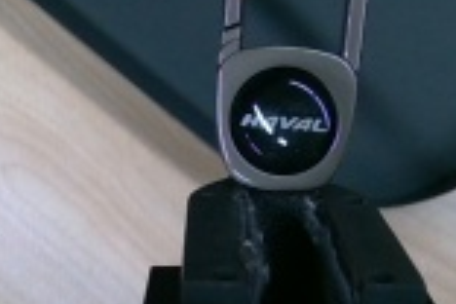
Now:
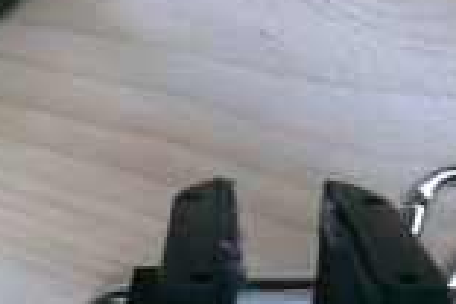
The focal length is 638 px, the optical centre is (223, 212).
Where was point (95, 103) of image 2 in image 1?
out of view
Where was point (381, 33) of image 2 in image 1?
out of view
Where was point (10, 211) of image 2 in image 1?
out of view
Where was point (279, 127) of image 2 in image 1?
out of view
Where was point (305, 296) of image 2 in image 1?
out of view
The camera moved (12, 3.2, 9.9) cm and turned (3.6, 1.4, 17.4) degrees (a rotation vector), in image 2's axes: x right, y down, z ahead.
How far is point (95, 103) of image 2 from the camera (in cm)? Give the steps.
Match in image 1: out of view, so can't triangulate
Depth: about 15.3 cm
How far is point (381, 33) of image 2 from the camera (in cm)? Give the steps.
Match in image 1: out of view, so can't triangulate
Depth: about 15.7 cm
